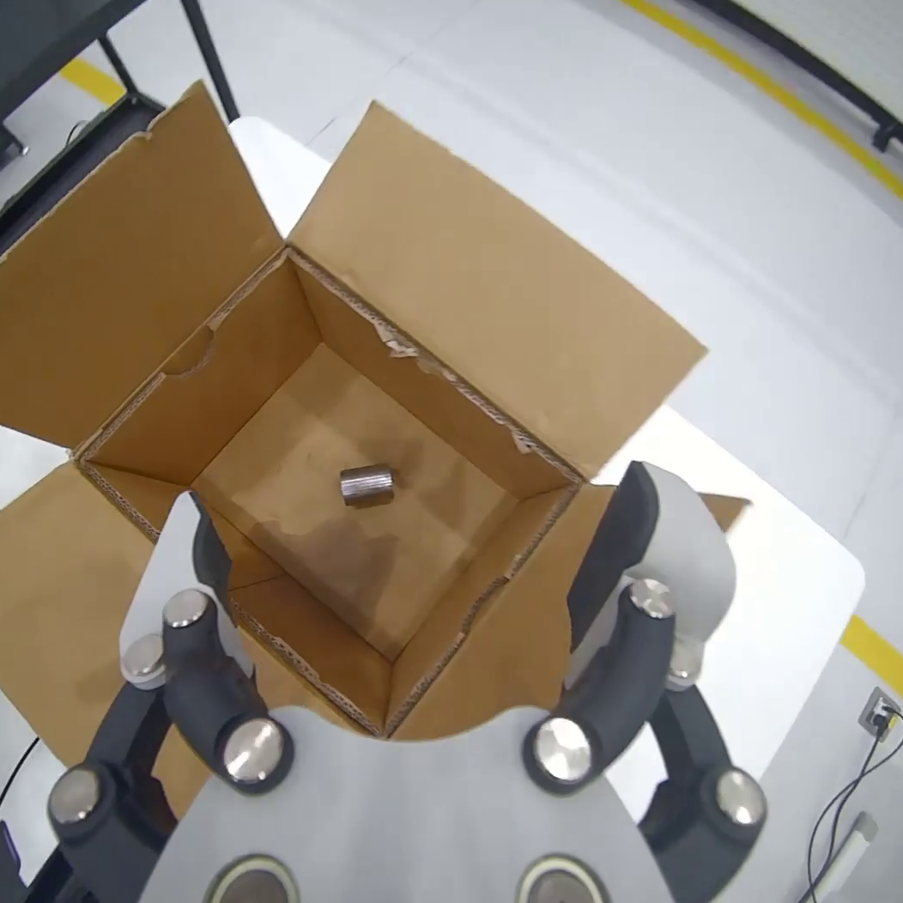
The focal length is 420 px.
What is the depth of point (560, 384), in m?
0.29
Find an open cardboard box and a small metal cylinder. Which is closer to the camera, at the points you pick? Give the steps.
Open cardboard box: at (493, 281), depth ≈ 29.4 cm
Small metal cylinder: at (367, 487), depth ≈ 41.9 cm
Depths: 29.4 < 41.9
Answer: open cardboard box
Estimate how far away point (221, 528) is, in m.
0.40
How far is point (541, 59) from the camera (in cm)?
139.3
